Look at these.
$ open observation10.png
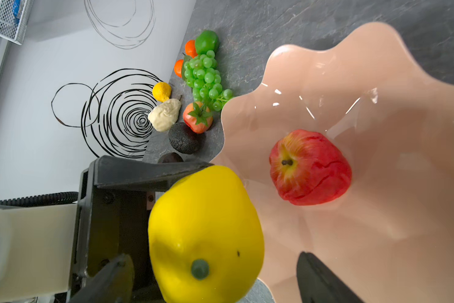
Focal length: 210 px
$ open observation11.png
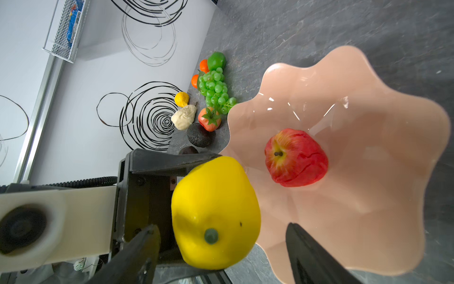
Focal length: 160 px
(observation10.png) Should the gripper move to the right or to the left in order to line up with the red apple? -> Right.
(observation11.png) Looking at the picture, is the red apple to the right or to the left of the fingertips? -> Right.
